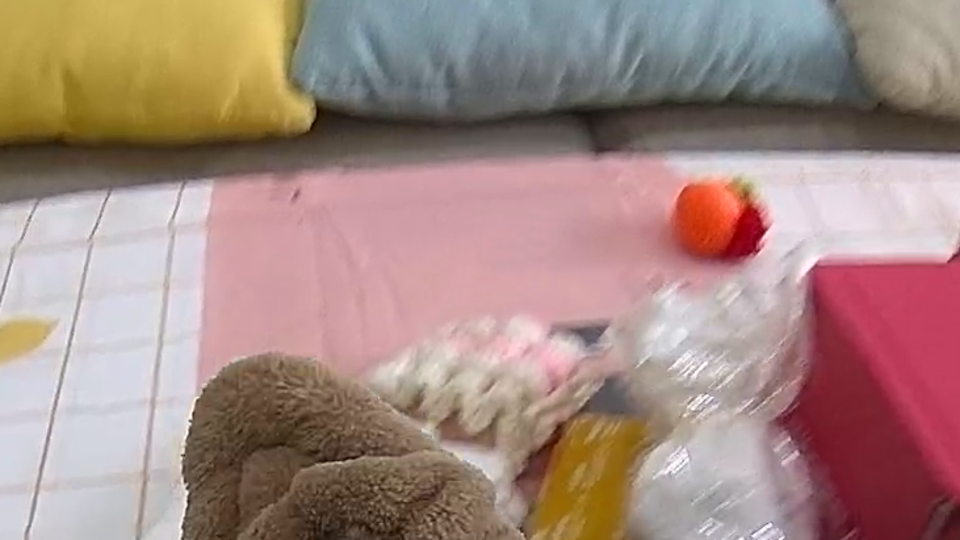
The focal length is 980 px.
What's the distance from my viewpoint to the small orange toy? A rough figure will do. 0.51 m
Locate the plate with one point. I don't see the plate anywhere in the frame.
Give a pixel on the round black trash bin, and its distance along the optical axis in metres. This photo doesn't show any round black trash bin.
